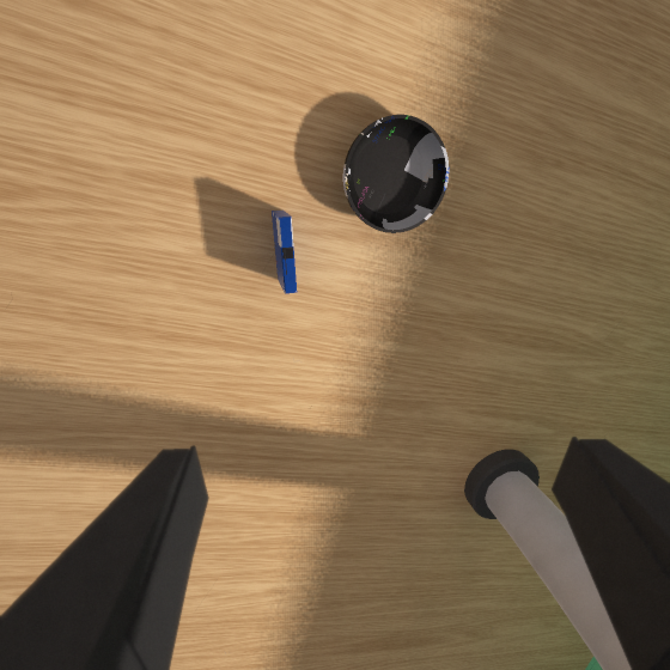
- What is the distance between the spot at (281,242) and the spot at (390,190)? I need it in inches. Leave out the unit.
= 4.3
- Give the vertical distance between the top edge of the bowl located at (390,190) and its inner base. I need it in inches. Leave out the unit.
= 0.8
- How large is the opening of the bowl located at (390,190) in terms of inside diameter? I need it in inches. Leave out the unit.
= 3.2
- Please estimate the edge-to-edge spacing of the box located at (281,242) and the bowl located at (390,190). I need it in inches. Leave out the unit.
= 1.9
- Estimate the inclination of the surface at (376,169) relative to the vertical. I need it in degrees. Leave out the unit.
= 90
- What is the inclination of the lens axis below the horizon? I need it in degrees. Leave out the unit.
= 64
